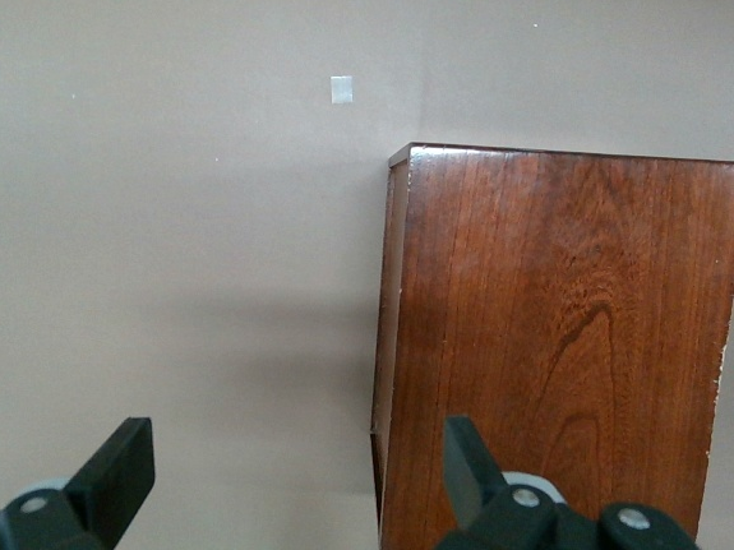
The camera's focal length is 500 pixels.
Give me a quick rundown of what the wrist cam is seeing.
A reddish-brown, boxy wooden object fills much of the right side, against a plain grey-beige surface. A small pale square is stuck on or lying on that surface near the top. Two black gripper fingers poke in from the bottom edge, and nothing is held between them.
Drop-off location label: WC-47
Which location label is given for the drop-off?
The drop-off location label is WC-47.
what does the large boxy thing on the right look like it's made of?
Varnished wood, or a wood veneer
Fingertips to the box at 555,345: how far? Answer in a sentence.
It measures 0.288 meters.
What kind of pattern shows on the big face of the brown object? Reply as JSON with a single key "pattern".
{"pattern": "wood grain"}
